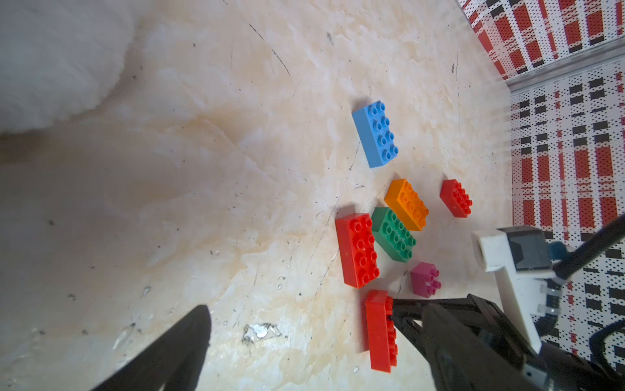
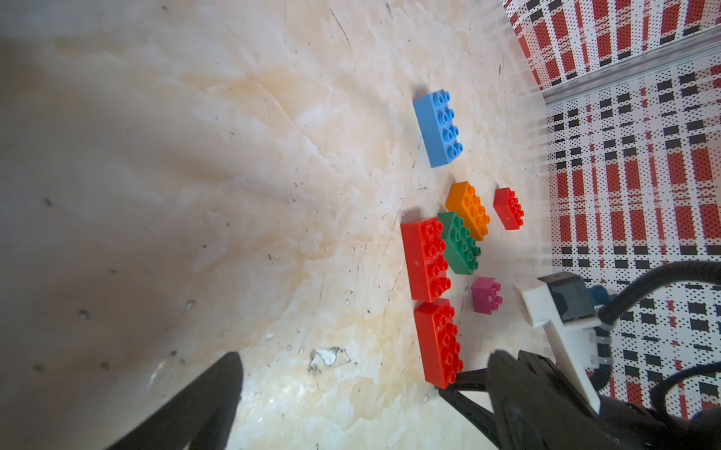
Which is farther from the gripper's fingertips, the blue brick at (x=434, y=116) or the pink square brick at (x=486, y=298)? the pink square brick
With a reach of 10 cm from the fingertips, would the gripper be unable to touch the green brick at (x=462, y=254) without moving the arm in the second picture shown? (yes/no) yes
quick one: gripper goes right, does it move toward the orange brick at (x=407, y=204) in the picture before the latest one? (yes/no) yes
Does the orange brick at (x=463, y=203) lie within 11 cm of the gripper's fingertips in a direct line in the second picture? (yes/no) no
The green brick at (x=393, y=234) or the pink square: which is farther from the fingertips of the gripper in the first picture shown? the pink square
